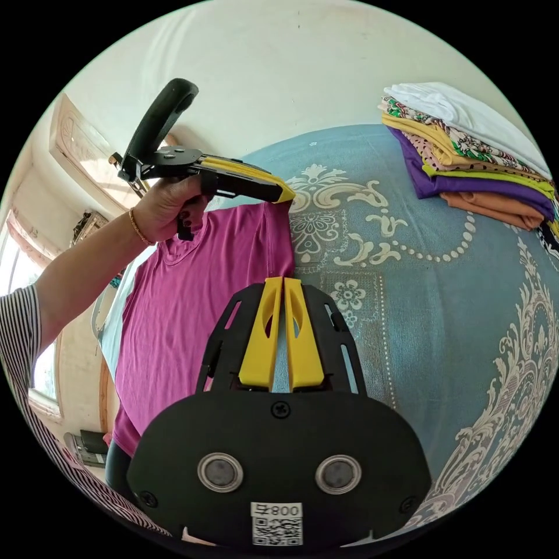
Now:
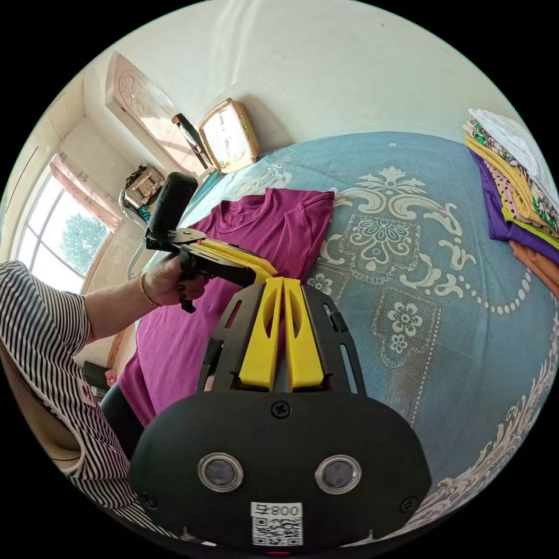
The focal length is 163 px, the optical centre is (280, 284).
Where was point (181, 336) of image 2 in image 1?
[155, 374]
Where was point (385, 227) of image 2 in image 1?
[313, 220]
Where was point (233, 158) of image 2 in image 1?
hidden
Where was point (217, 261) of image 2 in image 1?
moved
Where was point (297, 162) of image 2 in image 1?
hidden
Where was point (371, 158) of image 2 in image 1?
[295, 161]
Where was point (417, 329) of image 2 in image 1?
[363, 301]
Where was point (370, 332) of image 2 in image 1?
hidden
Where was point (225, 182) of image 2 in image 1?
hidden
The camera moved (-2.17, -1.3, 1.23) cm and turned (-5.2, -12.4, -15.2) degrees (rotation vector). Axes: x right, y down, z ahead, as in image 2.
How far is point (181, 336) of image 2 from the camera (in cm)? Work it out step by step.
In image 1: (155, 374)
Lens distortion: too large to triangulate
Estimated depth ≈ 25.8 cm
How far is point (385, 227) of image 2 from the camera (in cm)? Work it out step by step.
In image 1: (313, 220)
Lens distortion: too large to triangulate
Estimated depth ≈ 17.6 cm
